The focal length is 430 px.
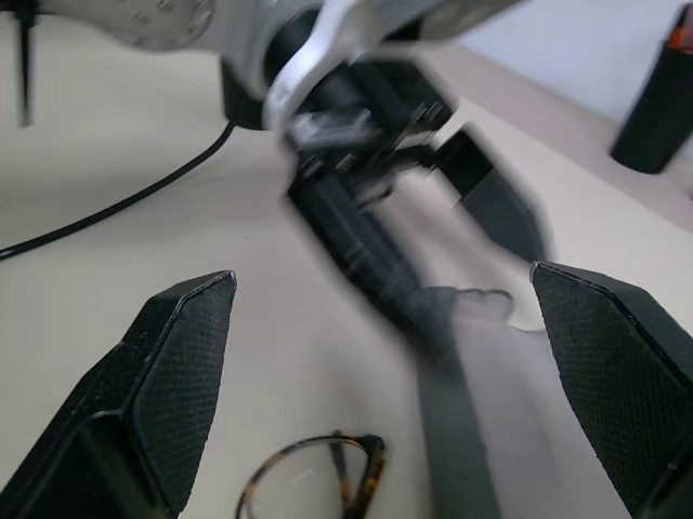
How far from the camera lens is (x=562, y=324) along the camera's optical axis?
89 mm

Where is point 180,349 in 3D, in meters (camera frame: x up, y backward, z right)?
(-0.015, -0.071, -0.027)

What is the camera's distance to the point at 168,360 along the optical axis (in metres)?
0.067

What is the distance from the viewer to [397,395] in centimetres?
19.4

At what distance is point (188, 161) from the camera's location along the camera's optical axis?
12.44 inches

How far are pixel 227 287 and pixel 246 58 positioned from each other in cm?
13.1

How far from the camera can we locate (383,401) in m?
0.191

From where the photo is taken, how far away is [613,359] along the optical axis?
7.1cm

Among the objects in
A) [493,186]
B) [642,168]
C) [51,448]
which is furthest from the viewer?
[642,168]

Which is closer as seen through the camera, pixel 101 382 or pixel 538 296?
pixel 101 382

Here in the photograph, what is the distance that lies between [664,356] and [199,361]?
7.5 cm

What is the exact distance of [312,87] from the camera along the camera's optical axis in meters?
0.158

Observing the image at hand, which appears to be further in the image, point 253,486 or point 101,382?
point 253,486

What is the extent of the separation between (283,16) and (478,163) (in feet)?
0.351

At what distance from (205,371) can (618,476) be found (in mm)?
74

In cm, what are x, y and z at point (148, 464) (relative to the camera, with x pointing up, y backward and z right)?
(-3.0, -6.1, -2.8)

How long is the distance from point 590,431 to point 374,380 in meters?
0.127

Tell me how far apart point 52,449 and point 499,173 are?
19.1 centimetres

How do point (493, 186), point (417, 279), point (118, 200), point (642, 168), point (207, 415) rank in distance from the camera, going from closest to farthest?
point (207, 415) < point (417, 279) < point (493, 186) < point (118, 200) < point (642, 168)

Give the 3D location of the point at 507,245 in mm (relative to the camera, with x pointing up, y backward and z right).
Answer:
(5, -199, 78)

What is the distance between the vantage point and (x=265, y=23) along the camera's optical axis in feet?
0.572

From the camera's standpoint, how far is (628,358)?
0.068 metres

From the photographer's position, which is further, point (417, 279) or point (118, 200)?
point (118, 200)
